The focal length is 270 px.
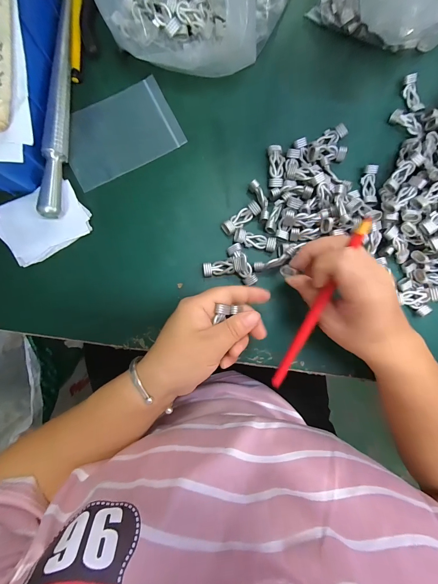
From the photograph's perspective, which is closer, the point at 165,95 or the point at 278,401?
the point at 165,95

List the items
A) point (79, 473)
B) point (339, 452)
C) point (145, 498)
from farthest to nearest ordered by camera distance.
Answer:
1. point (339, 452)
2. point (79, 473)
3. point (145, 498)

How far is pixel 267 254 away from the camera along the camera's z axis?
294 millimetres

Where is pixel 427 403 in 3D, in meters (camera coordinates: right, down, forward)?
(0.186, 0.100, 0.237)

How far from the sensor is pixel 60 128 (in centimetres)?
26.0

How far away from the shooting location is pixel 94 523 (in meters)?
0.155

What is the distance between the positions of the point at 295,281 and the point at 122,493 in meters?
0.208

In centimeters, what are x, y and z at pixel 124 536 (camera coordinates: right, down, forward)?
(-5.5, 14.1, 15.3)

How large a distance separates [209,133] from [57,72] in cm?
15.8

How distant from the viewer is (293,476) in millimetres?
218

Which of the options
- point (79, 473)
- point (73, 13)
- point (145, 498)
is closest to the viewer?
point (145, 498)

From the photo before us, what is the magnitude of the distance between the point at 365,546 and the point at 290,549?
0.048 meters

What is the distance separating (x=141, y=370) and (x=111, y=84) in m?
0.306

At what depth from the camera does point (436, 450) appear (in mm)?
242

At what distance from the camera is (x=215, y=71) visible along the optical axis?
275 millimetres

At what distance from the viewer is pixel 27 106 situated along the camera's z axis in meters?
0.194

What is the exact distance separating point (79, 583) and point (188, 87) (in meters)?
0.403

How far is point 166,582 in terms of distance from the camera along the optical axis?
5.87 inches

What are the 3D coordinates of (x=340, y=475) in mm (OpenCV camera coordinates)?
(97, 146, 211)

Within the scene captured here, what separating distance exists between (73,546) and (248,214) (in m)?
0.286

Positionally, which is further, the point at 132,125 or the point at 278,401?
the point at 278,401

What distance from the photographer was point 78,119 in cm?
28.3
